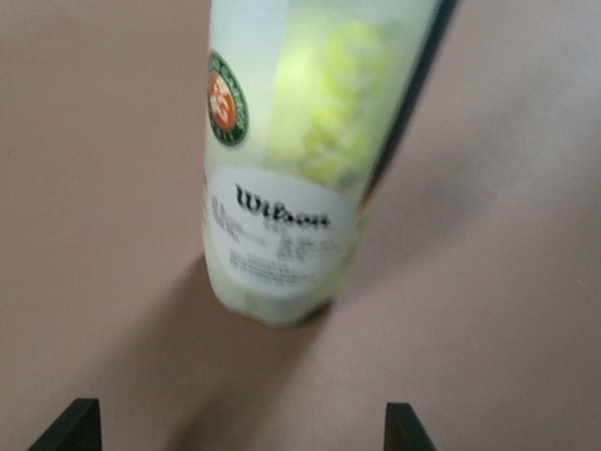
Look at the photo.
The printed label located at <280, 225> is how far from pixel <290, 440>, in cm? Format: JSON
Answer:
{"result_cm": 9.4}
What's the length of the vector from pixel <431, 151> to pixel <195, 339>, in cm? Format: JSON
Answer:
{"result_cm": 21.6}
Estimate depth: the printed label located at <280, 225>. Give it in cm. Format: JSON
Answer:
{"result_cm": 17.4}
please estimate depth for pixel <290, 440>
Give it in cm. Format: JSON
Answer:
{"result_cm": 20.0}
